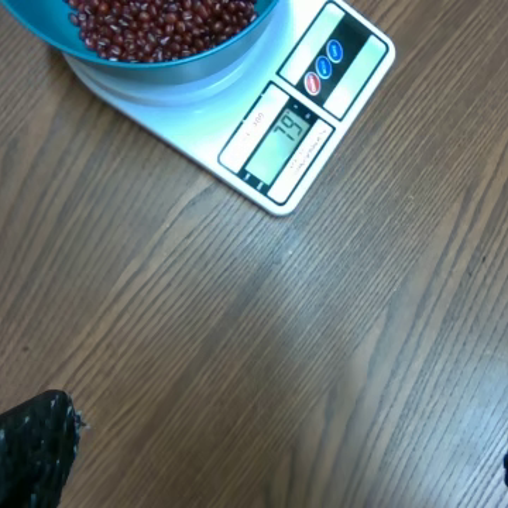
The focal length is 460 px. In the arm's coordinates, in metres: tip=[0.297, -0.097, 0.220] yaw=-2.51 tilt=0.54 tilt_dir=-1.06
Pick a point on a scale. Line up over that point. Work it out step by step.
Scale: pixel (299, 120)
Spot straight below the gripper: (276, 328)
Gap right in the image ≈ 0.014 m
Gap up in the image ≈ 0.145 m
Image right, in the arm's axes = (cos(yaw), sin(yaw)) = (cos(-2.51), sin(-2.51)) = (-0.807, -0.590)
Image up, in the arm's axes = (-sin(yaw), cos(yaw)) = (0.590, -0.807)
Move = gap right × image right + gap up × image up = 0.014 × (-0.807, -0.590) + 0.145 × (0.590, -0.807) = (0.074, -0.125) m
New position = tip + move = (0.297, -0.097) + (0.074, -0.125) = (0.371, -0.222) m
Distance to move = √(0.074² + (-0.125)²) = 0.145 m
Already lined up (within 0.02 m)? 0.145 ≥ 0.02, so no
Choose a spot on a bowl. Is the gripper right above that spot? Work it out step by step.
Bowl: pixel (172, 71)
Spot straight below the gripper: (276, 328)
Gap right in the image ≈ -0.058 m
Gap up in the image ≈ 0.141 m
Image right, in the arm's axes = (cos(yaw), sin(yaw)) = (cos(-2.51), sin(-2.51)) = (-0.807, -0.590)
Image up, in the arm's axes = (-sin(yaw), cos(yaw)) = (0.590, -0.807)
Move = gap right × image right + gap up × image up = -0.058 × (-0.807, -0.590) + 0.141 × (0.590, -0.807) = (0.130, -0.080) m
New position = tip + move = (0.297, -0.097) + (0.130, -0.080) = (0.427, -0.177) m
Distance to move = √(0.130² + (-0.080)²) = 0.153 m
Lined up (within 0.02 m)? 0.153 ≥ 0.02, so no
